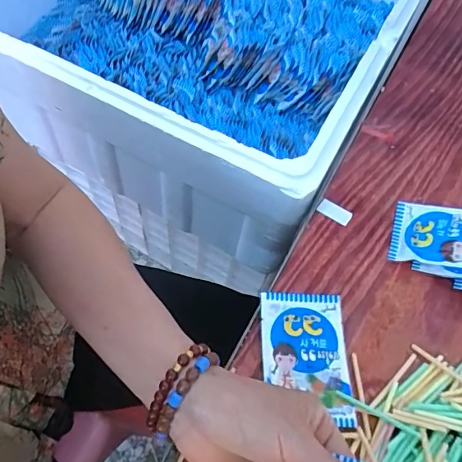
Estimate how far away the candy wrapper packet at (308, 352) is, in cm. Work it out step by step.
Opposite edges: (321, 294), (340, 428)
True span: about 11.6 cm
Span in pixels = sqrt((340 - 321)^2 + (428 - 294)^2) = 135 px
Focal length: about 430 px
Depth = focal length * true span / span in pixels = 430 * 11.6 / 135 = 36.9 cm
